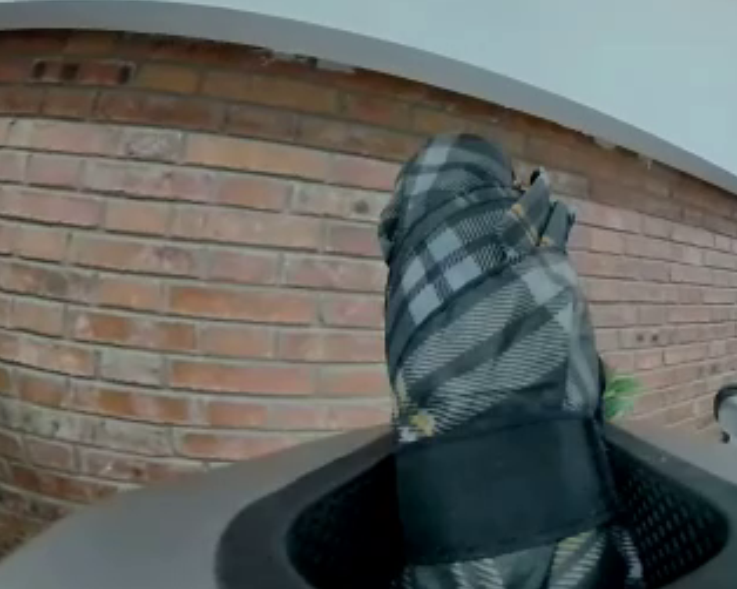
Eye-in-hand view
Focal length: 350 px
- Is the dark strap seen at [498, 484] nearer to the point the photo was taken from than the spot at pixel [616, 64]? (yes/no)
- yes
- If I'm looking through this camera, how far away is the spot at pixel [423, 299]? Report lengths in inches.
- Somewhere near 3.9 in.
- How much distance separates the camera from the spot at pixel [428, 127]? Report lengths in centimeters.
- Around 64.9 cm.
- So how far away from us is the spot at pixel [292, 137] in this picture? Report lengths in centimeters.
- Estimated at 63.1 cm.
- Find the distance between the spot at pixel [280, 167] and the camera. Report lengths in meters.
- I'd estimate 0.636 m.
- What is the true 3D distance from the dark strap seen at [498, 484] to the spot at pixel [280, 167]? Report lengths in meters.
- They're about 0.648 m apart.
